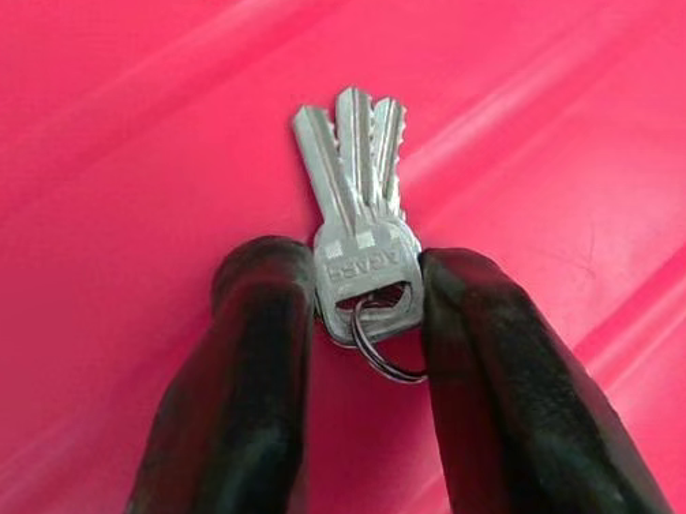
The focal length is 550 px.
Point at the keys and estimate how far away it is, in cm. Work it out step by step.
Pixel: (360, 212)
Opposite edges: (345, 90), (379, 340)
Apparent size = sqrt((379 - 345)**2 + (340 - 90)**2) = 252 px
Real size ~ 4.9 cm
Depth = focal length * real size / apparent size = 550 * 4.9 / 252 = 10.7 cm
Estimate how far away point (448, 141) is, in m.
0.115
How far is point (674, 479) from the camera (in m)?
0.105
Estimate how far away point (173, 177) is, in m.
0.104
